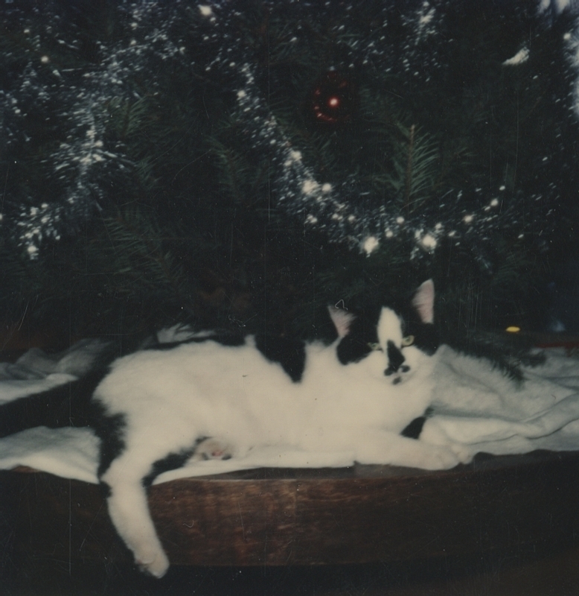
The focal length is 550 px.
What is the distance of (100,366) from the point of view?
97 cm

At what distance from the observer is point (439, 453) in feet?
3.00

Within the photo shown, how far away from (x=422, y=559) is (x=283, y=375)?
1.26 ft

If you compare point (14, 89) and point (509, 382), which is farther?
point (509, 382)

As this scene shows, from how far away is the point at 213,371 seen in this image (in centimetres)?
95

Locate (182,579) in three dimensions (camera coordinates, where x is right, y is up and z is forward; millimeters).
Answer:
(-171, -449, 876)

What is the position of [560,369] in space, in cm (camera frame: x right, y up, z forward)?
(57, -15, 114)

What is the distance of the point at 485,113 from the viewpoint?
0.83 m

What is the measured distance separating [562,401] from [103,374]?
84cm

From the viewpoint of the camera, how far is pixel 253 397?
0.96 meters

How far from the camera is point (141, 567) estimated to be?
860mm

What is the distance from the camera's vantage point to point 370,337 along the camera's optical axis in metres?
0.96

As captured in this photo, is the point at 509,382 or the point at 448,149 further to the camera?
the point at 509,382

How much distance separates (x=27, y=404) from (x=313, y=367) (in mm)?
505

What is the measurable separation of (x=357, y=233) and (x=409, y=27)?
31cm

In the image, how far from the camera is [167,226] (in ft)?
2.89

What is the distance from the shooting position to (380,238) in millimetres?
878

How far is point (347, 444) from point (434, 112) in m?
0.56

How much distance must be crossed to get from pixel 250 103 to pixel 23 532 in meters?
0.78

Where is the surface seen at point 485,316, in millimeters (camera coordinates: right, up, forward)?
(337, -33, 940)
